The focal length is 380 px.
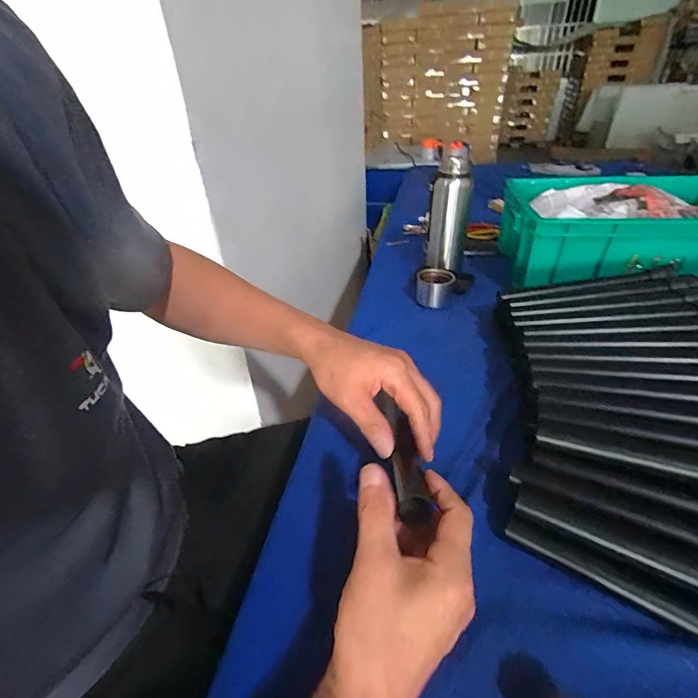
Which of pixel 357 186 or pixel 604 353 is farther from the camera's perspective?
pixel 357 186

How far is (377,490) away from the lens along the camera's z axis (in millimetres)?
251

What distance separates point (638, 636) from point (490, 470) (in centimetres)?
15.4

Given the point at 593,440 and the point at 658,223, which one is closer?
the point at 593,440

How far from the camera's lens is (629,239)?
1.897 feet

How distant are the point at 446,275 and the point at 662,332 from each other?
31.5 centimetres

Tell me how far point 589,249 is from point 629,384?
1.019ft

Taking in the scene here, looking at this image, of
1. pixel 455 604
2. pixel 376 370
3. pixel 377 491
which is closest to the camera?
pixel 455 604

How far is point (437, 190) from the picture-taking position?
0.68 m

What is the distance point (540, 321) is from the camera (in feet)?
1.62

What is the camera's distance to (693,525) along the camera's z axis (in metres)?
0.29

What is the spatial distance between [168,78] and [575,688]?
2.715 ft

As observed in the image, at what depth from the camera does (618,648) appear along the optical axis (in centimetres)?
25.8

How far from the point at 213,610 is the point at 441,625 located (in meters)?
0.28

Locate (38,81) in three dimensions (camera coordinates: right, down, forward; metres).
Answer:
(-0.167, -0.144, 0.205)

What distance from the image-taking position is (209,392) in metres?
0.83

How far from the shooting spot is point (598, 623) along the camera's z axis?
10.66 inches

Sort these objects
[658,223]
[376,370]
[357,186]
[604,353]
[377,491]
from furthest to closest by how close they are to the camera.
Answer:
[357,186] > [658,223] > [604,353] > [376,370] > [377,491]

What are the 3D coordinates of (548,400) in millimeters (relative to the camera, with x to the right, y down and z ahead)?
(199, 51, 380)

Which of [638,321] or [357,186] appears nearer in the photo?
[638,321]

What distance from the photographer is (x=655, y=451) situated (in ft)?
1.03

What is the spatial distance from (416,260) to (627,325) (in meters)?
0.48

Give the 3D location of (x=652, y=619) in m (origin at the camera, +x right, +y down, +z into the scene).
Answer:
(0.218, 0.194, 0.273)
